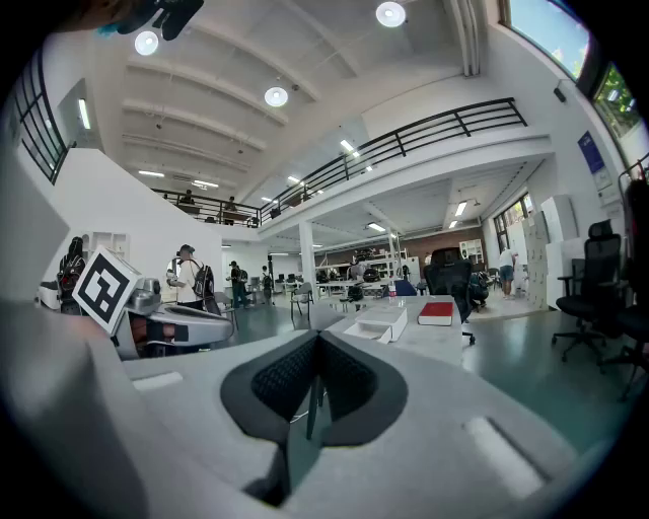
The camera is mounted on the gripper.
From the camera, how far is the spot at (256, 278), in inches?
around 218.7 in
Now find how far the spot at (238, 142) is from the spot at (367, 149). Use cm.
around 475.1 cm
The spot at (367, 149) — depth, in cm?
around 293.7 cm
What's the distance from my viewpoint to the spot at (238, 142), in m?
around 4.483 m
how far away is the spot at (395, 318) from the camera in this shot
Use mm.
around 638 mm
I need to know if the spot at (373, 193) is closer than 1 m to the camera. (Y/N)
N
